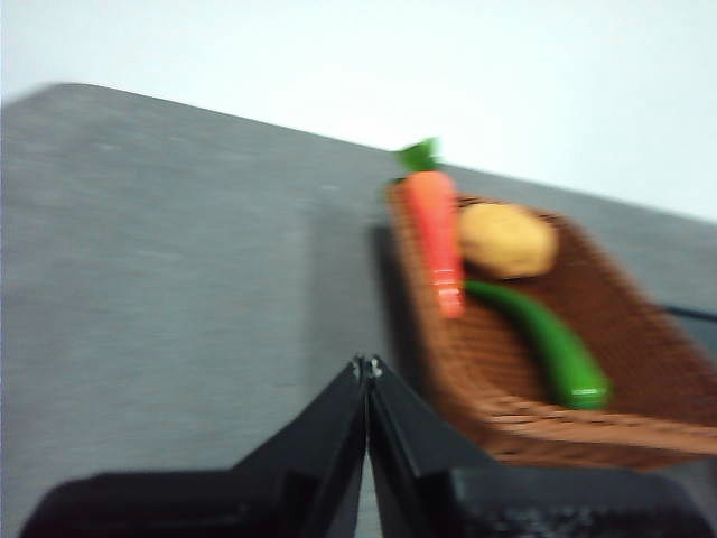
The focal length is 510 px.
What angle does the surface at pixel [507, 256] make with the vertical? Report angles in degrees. 3 degrees
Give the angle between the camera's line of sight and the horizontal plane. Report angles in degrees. 29 degrees
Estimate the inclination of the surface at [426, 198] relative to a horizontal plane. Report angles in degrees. 33 degrees
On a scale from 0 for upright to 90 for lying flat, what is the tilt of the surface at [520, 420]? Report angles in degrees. 54 degrees
